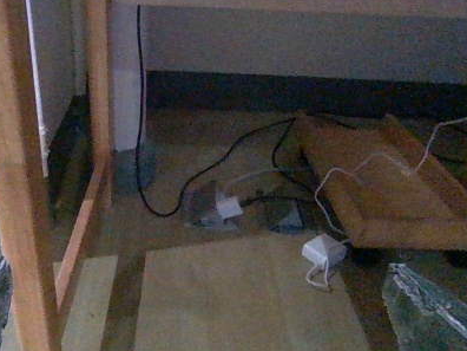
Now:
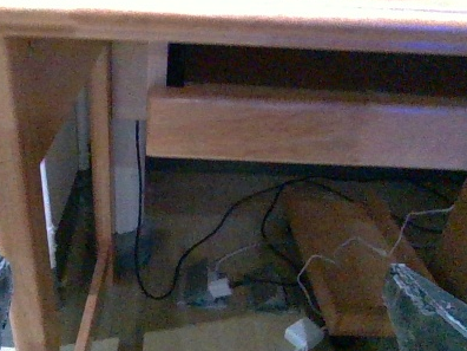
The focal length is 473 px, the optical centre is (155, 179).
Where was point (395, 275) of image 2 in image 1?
on the gripper
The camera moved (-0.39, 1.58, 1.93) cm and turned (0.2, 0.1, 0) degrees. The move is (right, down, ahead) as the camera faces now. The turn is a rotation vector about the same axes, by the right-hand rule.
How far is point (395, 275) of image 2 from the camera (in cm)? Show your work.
Same point in image 1: it moves with the camera, so can't triangulate
Estimated depth ≈ 9.8 cm
